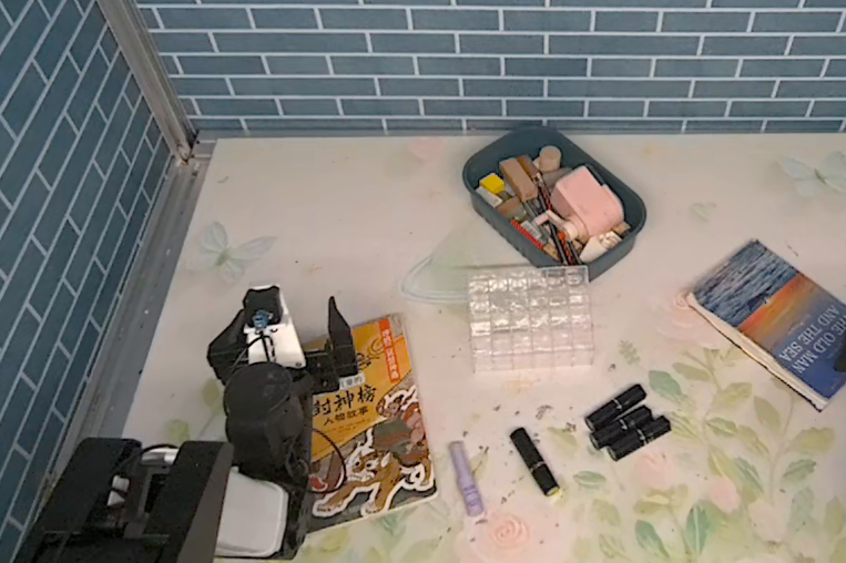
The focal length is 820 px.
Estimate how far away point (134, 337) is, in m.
1.048
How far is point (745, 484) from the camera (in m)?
0.900
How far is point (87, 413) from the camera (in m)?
0.999
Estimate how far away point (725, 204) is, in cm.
115.7
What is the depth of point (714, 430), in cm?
94.1
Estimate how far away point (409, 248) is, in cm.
110.0
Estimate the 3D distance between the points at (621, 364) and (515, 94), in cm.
44.4
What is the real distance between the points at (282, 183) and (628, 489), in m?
0.651
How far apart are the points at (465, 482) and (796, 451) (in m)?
0.376
